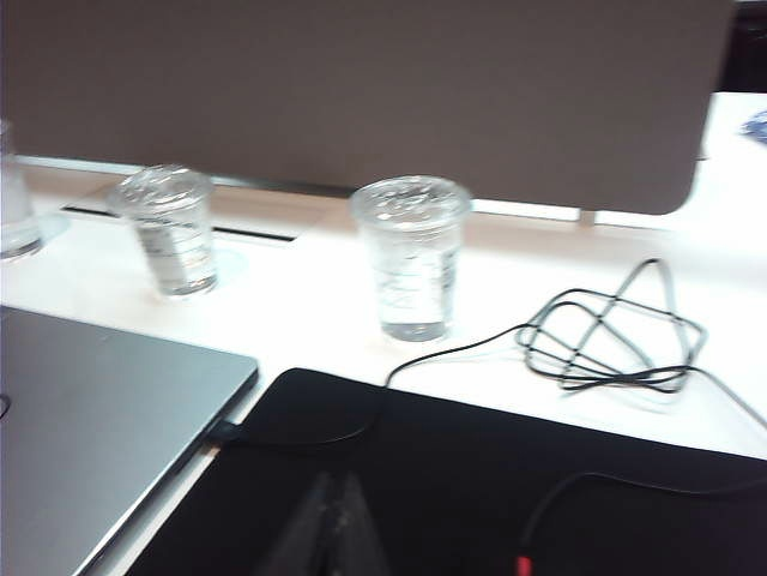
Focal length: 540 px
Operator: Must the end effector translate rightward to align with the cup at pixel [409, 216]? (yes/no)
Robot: Yes
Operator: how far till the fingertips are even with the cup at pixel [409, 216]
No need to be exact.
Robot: ~305 millimetres
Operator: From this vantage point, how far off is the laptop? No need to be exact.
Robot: ~387 millimetres
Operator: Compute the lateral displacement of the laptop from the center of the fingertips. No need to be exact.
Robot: Left 191 millimetres
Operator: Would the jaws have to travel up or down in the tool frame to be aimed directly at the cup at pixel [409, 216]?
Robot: Down
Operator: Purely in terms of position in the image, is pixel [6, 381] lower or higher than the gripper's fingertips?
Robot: Higher
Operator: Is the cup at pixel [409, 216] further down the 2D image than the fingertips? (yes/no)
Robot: No
